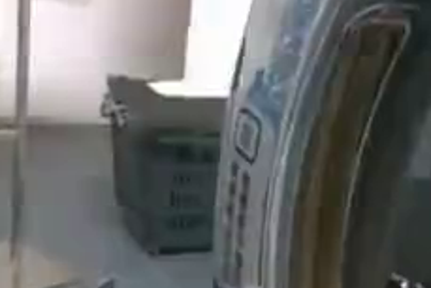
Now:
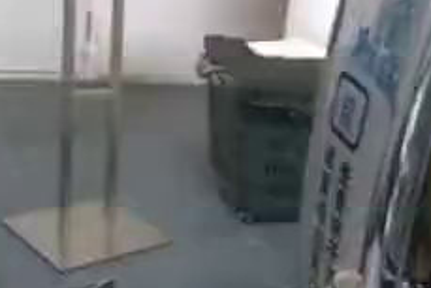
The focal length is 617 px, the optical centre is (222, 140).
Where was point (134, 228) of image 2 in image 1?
[42, 268]
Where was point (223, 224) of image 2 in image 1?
[131, 259]
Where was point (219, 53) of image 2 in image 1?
[122, 93]
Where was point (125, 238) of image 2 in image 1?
[32, 277]
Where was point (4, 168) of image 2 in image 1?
out of view
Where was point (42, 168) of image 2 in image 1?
out of view
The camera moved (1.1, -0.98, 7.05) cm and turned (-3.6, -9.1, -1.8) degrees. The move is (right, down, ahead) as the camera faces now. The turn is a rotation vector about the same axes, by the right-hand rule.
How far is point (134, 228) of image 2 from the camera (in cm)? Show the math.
Match in image 1: (42, 268)
Lens distortion: small
Corrected for the turn = (42, 268) rotated by (3.6, 9.1, 1.8) degrees = (143, 221)
Shift in x = 143 - 134 = 9 px, too small to triangulate
Estimated depth ~ 149.9 cm
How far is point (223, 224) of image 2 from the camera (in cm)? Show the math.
Match in image 1: (131, 259)
Lens distortion: small
Corrected for the turn = (131, 259) rotated by (3.6, 9.1, 1.8) degrees = (227, 217)
Shift in y = 217 - 224 = -7 px, too small to triangulate
Estimated depth ~ 158.2 cm
